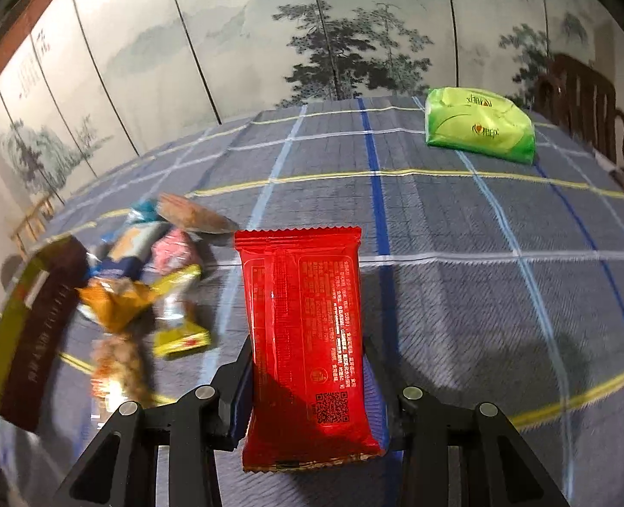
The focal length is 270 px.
> Tell me if point (x=253, y=255) is beyond 9 cm from the camera. Return JSON.
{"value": true}
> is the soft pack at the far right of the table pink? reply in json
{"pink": false, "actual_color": "bright green"}
> In this image, is the red snack packet at (x=304, y=326) over 5.7 cm away from the camera? Return JSON.
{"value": true}
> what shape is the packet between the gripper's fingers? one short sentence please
it's an upright rectangle with crimped, zigzag edges at the top and bottom.
> Say the depth of the checked tablecloth at (x=456, y=283). In centimeters, please. No need to be exact. Return JSON.
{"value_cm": 15}
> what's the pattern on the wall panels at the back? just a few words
painted trees and misty scenery
